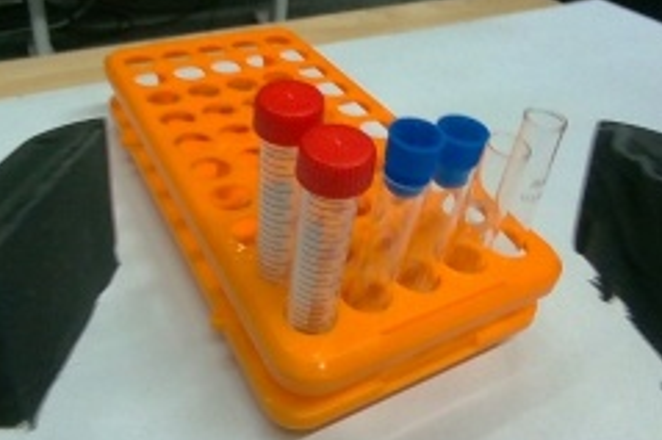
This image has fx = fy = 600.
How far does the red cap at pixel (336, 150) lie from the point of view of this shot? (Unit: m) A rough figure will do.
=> Roughly 0.16 m
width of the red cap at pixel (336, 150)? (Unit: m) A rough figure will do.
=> Roughly 0.02 m
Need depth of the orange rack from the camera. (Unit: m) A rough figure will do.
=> Roughly 0.33 m
